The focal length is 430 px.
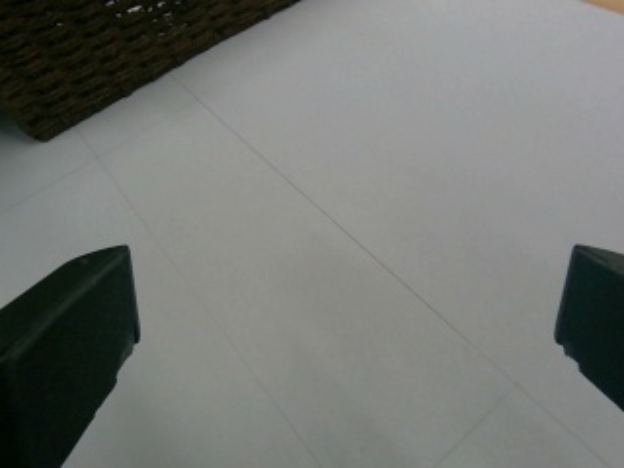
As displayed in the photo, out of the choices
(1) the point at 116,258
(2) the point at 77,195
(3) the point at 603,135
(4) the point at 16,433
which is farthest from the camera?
(2) the point at 77,195

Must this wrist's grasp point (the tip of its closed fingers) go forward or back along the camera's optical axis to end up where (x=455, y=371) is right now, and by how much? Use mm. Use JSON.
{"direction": "forward", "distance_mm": 90}

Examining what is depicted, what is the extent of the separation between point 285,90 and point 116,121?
14.1 centimetres

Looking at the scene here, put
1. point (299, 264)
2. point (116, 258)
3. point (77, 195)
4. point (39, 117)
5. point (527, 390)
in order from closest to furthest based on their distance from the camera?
point (116, 258) → point (527, 390) → point (299, 264) → point (77, 195) → point (39, 117)

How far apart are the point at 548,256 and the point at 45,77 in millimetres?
363

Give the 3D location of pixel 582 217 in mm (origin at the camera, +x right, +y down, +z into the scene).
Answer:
(153, -9, 241)

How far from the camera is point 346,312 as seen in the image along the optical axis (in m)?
0.23

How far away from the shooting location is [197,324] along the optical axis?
233 millimetres

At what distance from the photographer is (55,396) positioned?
63mm

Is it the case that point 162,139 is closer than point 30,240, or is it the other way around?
point 30,240

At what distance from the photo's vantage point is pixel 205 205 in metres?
0.28

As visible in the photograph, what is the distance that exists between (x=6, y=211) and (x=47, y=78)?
0.343 ft

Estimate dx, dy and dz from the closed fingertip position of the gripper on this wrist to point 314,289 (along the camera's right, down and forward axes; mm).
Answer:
(-5, 25, 124)

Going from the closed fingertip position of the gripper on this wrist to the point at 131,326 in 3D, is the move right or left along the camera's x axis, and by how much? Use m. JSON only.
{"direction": "left", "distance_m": 0.044}

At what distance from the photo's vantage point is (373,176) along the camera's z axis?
278 mm

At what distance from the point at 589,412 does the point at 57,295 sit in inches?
8.37

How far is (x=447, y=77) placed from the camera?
0.33m

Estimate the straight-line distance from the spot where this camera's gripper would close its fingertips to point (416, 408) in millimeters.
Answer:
119

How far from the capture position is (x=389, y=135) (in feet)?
0.97

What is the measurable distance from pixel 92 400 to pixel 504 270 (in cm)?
21.1

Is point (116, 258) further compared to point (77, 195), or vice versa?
point (77, 195)

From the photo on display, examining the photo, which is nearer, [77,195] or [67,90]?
[77,195]

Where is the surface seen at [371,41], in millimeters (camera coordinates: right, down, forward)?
(51, -165, 364)

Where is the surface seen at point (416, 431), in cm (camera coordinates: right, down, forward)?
(4.7, 8.9, 19.0)

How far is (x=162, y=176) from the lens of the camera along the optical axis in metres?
0.30

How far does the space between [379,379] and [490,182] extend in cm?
14.0

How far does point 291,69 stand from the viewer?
0.35 m
